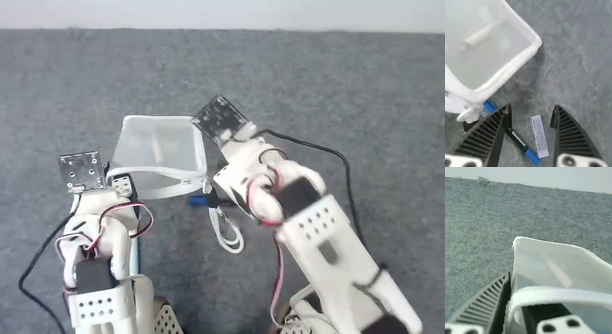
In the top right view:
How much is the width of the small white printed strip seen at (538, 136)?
1.9 centimetres
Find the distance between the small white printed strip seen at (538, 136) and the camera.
24.8 centimetres
